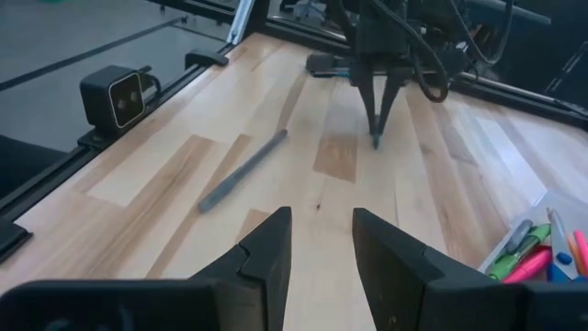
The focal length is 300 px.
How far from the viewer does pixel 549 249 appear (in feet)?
0.868

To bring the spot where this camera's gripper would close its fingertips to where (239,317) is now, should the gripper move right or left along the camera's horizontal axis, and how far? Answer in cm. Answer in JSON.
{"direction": "left", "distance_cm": 1.9}

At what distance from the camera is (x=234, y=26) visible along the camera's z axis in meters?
0.551

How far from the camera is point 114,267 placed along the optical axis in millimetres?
188

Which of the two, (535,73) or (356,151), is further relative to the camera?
(535,73)

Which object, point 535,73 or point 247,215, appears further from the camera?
point 535,73

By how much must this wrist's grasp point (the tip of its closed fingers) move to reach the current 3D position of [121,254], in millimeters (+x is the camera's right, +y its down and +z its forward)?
(-125, 39, 86)

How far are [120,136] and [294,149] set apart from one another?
0.174 meters

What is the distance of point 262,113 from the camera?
0.377 meters

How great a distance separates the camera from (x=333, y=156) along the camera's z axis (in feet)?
1.115

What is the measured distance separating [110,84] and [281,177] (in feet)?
0.562

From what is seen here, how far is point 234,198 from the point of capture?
0.257 meters

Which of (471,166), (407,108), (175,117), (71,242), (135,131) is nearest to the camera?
(71,242)

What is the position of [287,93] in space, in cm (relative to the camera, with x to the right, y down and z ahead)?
(-1.2, -10.9, 43.7)

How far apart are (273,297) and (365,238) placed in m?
0.035

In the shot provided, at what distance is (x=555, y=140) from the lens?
0.539 m

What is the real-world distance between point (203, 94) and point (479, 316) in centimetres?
38.6

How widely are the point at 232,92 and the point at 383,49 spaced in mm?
198

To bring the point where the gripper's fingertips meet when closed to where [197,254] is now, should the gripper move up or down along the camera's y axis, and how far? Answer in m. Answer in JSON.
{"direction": "down", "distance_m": 0.042}

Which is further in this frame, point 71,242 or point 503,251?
point 503,251

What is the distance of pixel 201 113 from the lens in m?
0.346

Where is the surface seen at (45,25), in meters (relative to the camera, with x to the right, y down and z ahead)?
(-1.895, -1.079, 2.241)

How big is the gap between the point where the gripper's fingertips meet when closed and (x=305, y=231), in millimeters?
142

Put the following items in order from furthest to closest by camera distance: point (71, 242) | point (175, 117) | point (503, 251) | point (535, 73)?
point (535, 73) > point (175, 117) > point (503, 251) > point (71, 242)

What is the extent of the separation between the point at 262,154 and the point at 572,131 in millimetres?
666

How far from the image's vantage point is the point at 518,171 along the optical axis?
413mm

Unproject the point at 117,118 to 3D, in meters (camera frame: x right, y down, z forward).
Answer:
(-0.161, -0.045, 0.268)
